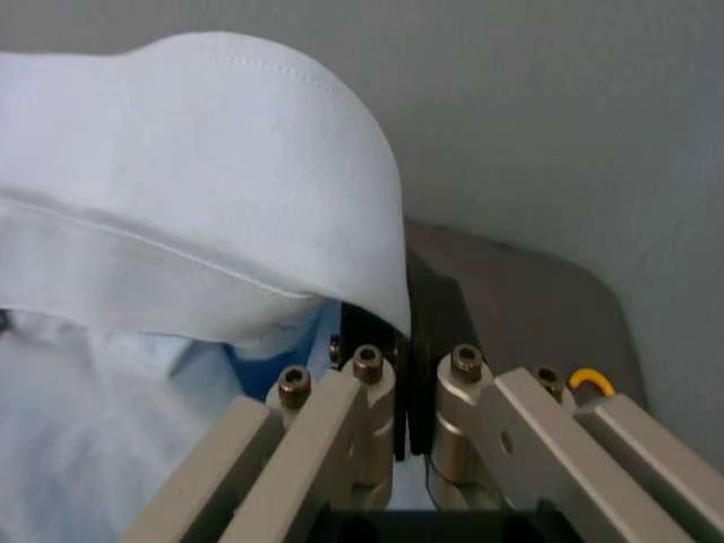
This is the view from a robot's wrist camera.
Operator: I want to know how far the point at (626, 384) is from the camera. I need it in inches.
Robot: Approximately 18.4 in.
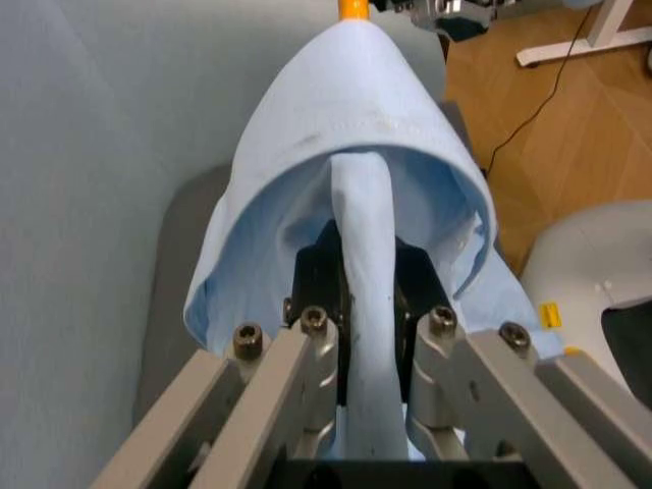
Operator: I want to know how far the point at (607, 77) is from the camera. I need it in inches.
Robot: Approximately 49.5 in.
